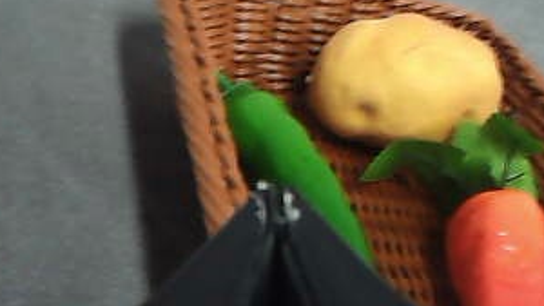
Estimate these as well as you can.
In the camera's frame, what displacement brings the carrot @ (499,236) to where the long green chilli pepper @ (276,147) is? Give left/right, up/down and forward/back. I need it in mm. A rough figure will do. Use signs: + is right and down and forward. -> (-82, -32, 2)
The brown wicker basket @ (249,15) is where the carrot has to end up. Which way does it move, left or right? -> left
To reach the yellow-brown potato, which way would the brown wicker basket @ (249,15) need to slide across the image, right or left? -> right
